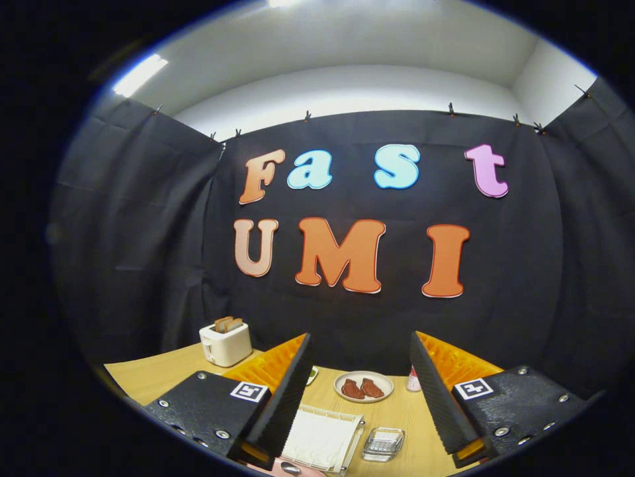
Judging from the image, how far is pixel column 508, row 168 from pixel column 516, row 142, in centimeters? ~19.9 cm
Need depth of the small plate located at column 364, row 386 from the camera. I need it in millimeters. ~532 mm
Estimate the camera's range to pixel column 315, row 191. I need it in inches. ~35.3 in
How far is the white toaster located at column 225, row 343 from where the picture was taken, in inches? ~24.4 in
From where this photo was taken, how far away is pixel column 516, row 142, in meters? ~0.543 m
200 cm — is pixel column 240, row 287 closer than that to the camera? yes
